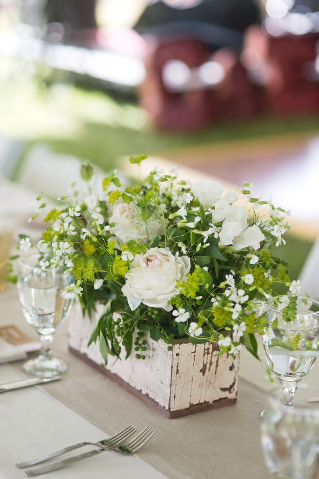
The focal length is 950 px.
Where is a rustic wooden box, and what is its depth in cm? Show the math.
Location: (165, 372)
Endpoints: (68, 341), (236, 394)
Span in the image = √((236 − 68)² + (394 − 341)²) = 176 px
Real span ≈ 23.7 cm
Distance from the camera = focal length × real span ÷ span in the image = 950 × 23.7 ÷ 176 = 127.9 cm
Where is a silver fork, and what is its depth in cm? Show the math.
Location: (119, 449)
Endpoints: (24, 474), (153, 434)
Span in the image = √((153 − 24)² + (474 − 434)²) = 135 px
Real span ≈ 16.9 cm
Distance from the camera = focal length × real span ÷ span in the image = 950 × 16.9 ÷ 135 = 118.9 cm
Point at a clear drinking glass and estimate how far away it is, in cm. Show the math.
Location: (44, 310)
Endpoints: (37, 255), (49, 376)
Span in the image = √((49 − 37)² + (376 − 255)²) = 122 px
Real span ≈ 17.3 cm
Distance from the camera = focal length × real span ÷ span in the image = 950 × 17.3 ÷ 122 = 134.7 cm
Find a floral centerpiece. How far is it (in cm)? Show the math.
Location: (168, 258)
Endpoints: (24, 237), (298, 289)
Span in the image = √((298 − 24)² + (289 − 237)²) = 279 px
Real span ≈ 36.6 cm
Distance from the camera = focal length × real span ÷ span in the image = 950 × 36.6 ÷ 279 = 124.6 cm
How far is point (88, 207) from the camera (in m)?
1.335
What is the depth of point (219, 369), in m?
1.283
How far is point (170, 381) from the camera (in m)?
1.247
